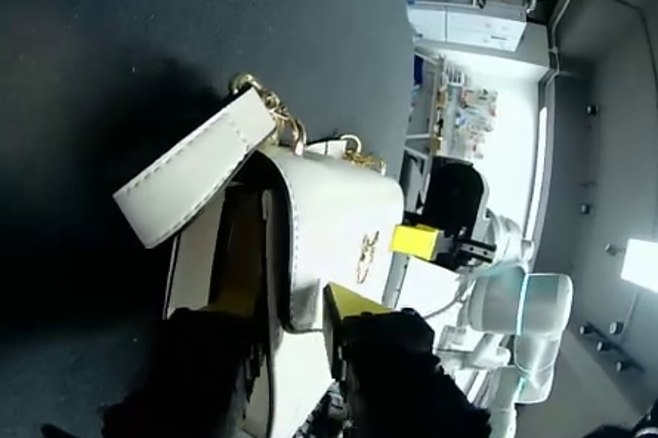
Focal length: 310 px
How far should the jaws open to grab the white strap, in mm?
~17 mm
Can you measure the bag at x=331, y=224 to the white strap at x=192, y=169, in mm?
~68 mm
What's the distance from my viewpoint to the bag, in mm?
~130 mm
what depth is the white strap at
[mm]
~83 mm
